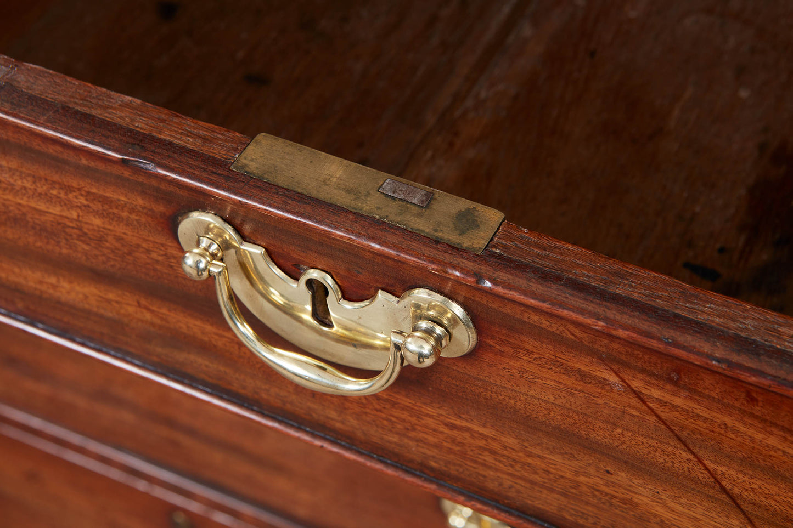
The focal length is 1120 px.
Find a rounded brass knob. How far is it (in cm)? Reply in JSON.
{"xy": [424, 343], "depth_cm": 30.4}
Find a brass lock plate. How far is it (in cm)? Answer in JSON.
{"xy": [370, 193], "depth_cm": 30.7}
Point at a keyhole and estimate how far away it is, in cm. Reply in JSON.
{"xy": [320, 303], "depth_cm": 33.8}
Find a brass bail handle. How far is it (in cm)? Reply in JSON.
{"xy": [317, 335], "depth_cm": 34.4}
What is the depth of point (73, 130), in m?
0.313
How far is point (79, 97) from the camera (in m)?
0.321
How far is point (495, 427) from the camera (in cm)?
34.8
